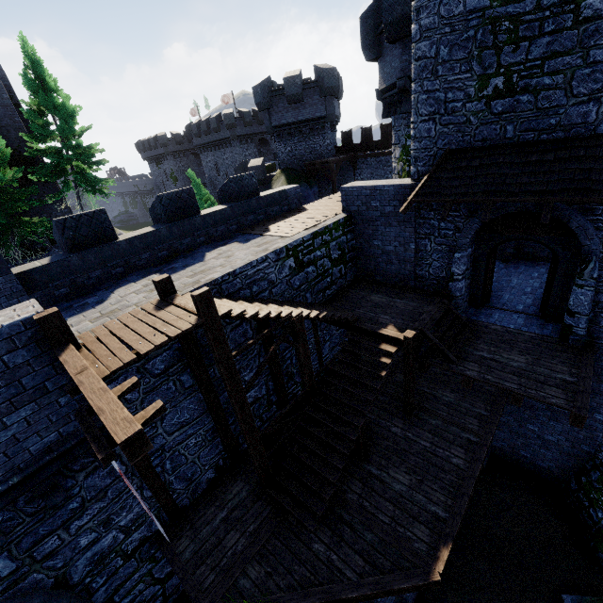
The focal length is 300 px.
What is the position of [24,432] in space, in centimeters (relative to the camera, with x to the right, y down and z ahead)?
(-480, 228, 524)

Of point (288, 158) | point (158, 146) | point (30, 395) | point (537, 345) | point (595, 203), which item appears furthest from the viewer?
point (158, 146)

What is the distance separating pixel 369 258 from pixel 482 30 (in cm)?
719

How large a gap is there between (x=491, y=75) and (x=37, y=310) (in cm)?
1124

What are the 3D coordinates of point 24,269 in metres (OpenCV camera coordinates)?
(-7.19, -0.82, 7.82)

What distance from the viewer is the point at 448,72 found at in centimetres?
813

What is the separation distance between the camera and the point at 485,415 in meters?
9.86

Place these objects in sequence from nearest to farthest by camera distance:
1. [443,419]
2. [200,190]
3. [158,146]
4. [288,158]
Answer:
[443,419], [288,158], [200,190], [158,146]

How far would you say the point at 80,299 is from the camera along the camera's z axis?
8.24 meters

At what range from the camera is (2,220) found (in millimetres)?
18578

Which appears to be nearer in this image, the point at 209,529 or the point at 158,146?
the point at 209,529

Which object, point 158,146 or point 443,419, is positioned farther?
point 158,146

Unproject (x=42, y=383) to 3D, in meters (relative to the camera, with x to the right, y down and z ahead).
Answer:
(-4.53, 1.45, 5.29)

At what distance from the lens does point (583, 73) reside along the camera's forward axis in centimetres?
662

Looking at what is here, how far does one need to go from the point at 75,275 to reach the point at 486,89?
12.2m

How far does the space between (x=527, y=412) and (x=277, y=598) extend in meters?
9.99

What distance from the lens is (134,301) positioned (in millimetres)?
7453

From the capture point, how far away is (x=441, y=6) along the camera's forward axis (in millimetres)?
7652

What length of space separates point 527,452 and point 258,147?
171 ft

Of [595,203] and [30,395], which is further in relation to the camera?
[595,203]

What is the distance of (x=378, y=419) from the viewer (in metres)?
10.4

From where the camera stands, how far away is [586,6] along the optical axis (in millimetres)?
6207

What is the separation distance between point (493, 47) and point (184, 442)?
42.1 ft
